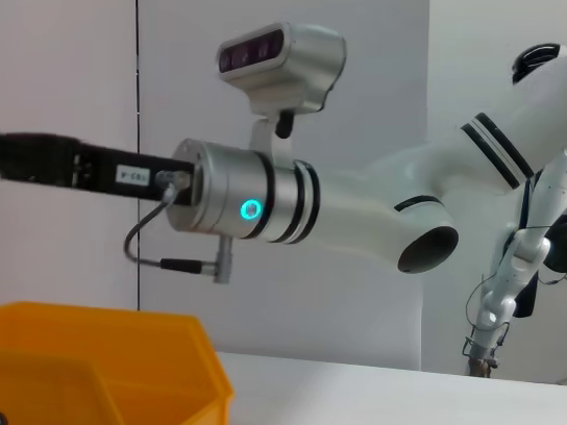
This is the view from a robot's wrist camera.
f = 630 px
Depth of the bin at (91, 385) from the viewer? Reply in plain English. Along the camera's viewing axis, the bin at (91, 385) is 39.4 centimetres out.
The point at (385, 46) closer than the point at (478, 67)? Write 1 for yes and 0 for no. 1
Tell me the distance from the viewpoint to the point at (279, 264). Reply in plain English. Relative to the camera, the point at (279, 264) sits at a depth of 87.2 centimetres.
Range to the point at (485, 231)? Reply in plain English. The point at (485, 231) sits 250.2 centimetres from the camera.
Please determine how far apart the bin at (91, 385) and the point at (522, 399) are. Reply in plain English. As the crow flies, the bin at (91, 385) to the point at (522, 399) is 50.2 centimetres.
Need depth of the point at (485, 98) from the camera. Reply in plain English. The distance between the camera and the point at (485, 98) comes out to 240.4 centimetres.
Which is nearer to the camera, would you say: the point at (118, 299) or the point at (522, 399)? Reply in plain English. Of the point at (118, 299) and the point at (522, 399), the camera is closer to the point at (522, 399).
